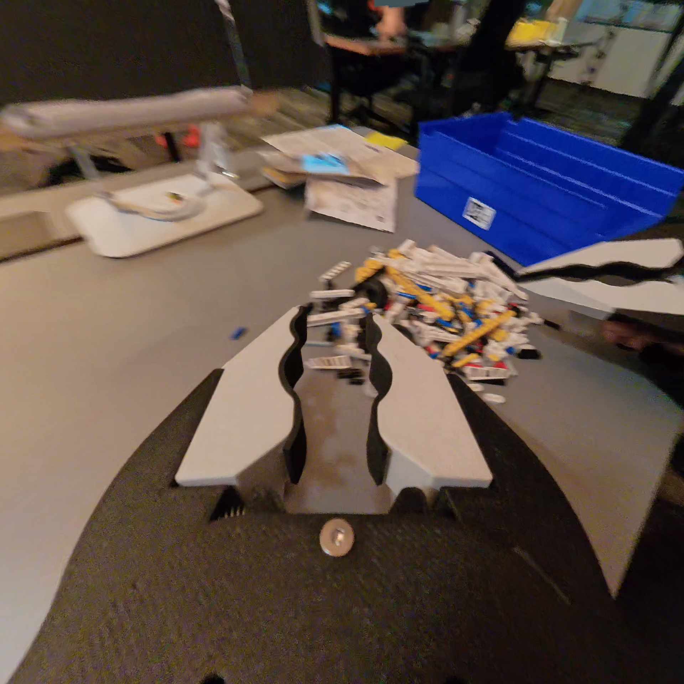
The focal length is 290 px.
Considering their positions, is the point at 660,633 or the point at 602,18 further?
the point at 602,18

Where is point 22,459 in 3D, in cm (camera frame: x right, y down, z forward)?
(-22.8, 8.4, 20.4)

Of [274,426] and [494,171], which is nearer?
[274,426]

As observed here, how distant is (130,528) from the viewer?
0.179ft

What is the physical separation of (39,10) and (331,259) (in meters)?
0.308

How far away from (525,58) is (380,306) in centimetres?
533.7

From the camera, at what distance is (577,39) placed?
4.240 meters

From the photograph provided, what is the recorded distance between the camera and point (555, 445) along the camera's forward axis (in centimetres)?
23.6

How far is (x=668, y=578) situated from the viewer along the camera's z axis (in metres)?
0.216

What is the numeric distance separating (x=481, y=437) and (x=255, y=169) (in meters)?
0.607

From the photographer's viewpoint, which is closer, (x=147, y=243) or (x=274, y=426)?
(x=274, y=426)

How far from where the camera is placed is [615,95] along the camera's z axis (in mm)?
4210

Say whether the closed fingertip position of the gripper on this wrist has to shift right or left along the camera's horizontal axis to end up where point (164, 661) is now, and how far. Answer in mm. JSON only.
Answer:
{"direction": "left", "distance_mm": 23}

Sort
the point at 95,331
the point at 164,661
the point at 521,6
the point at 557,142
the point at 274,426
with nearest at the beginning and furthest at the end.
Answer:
the point at 164,661
the point at 274,426
the point at 95,331
the point at 557,142
the point at 521,6

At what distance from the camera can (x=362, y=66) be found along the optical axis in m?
2.055

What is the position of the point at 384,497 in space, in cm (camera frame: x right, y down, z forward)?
(3.1, 11.1, 20.4)

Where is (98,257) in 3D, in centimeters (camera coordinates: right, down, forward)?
(-29.5, -10.3, 34.8)

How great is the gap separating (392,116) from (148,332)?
11.372ft

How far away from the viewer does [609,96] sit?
4196mm

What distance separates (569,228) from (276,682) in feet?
1.404

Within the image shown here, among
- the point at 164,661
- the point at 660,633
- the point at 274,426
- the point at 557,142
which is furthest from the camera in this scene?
the point at 557,142

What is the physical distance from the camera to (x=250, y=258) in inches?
14.41

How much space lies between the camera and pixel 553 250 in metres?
0.350

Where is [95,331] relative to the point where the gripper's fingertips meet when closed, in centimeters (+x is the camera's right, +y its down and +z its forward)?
(-24.0, 0.4, 12.6)

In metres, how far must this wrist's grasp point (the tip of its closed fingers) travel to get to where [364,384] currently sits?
0.121

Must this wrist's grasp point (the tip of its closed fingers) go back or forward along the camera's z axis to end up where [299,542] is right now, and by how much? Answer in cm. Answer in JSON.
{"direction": "back", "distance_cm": 10.3}
